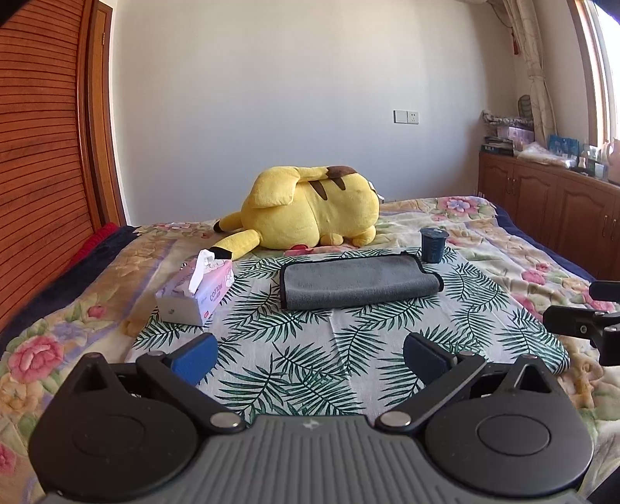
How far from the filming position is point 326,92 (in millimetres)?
1462

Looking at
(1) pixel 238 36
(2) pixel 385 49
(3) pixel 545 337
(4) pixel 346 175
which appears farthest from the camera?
(2) pixel 385 49

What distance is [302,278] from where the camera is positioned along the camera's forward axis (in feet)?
1.799

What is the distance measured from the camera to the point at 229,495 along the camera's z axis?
0.037 m

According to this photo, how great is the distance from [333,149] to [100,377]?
1.727 metres

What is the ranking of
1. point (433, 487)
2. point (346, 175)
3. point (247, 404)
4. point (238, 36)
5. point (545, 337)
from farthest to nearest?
point (238, 36)
point (346, 175)
point (545, 337)
point (247, 404)
point (433, 487)

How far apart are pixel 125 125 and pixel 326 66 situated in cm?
131.3

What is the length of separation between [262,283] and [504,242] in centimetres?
72.3

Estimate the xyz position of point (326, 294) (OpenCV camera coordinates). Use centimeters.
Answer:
(2.2, 4.2, 46.9)

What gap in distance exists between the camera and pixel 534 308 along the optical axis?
0.448 meters

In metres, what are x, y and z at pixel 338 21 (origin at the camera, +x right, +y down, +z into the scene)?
(0.149, -1.485, 1.255)

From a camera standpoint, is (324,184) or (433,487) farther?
(324,184)

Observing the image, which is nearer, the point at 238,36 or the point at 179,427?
the point at 179,427

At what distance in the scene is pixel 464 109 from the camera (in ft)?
4.999

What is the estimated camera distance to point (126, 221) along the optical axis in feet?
5.320

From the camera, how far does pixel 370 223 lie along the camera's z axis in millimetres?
773

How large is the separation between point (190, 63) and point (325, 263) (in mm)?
1594

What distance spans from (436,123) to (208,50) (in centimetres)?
150.1

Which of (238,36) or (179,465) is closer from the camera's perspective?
(179,465)

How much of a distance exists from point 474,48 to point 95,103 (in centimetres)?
250.1

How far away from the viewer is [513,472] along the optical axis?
3.6 cm

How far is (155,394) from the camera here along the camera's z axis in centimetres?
7.5

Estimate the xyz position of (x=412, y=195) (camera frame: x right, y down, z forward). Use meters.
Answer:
(0.649, -0.477, 1.771)
